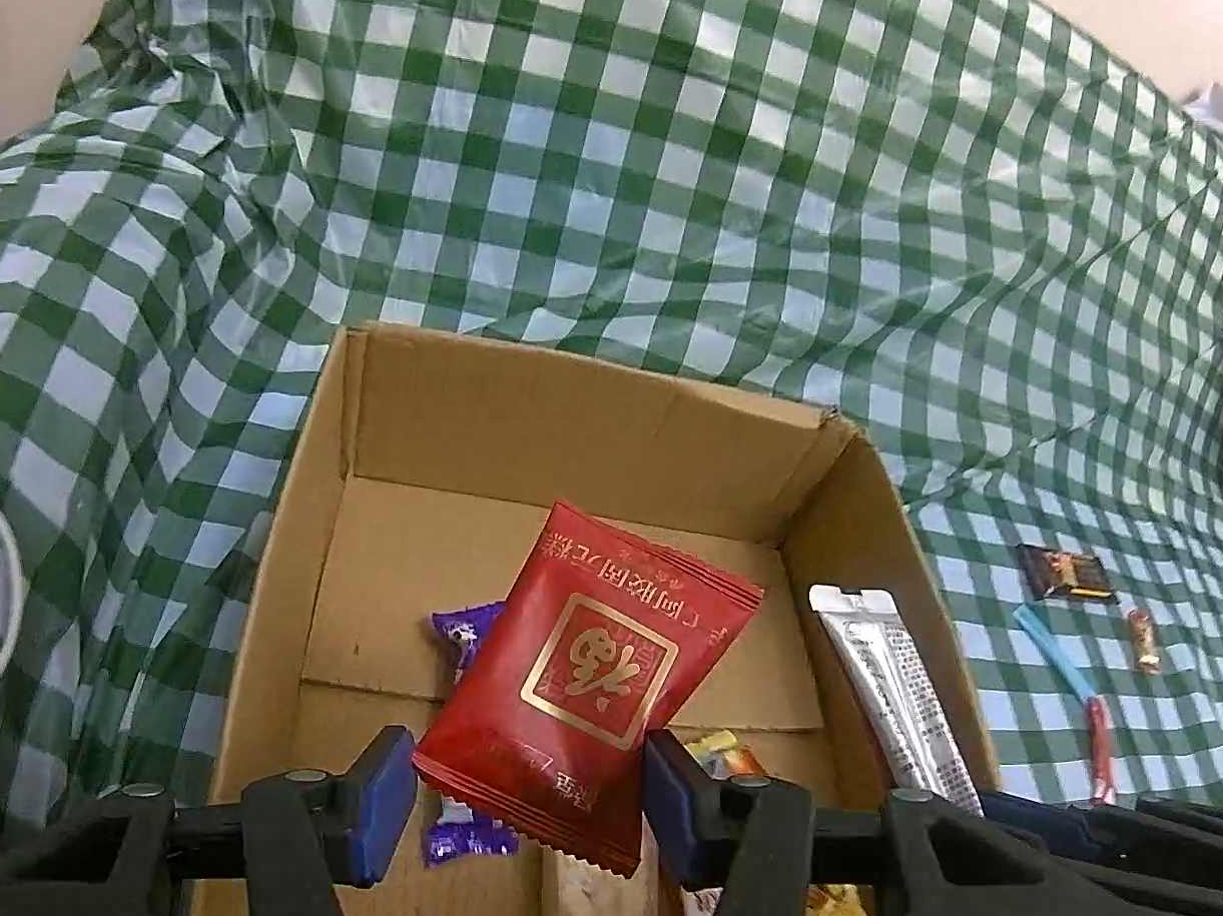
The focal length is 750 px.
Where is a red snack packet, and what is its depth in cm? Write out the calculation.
Position in the image: (611, 624)
Endpoints: (516, 829), (649, 542)
Apparent span = √((649 - 516)² + (829 - 542)²) = 316 px
Physical span ≈ 6.8 cm
Distance = focal length · physical span / apparent span = 750 · 6.8 / 316 = 16.1 cm
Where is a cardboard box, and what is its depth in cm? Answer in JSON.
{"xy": [439, 447], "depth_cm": 39.3}
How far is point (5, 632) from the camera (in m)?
0.230
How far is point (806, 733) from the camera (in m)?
0.364
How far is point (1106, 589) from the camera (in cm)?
52.4
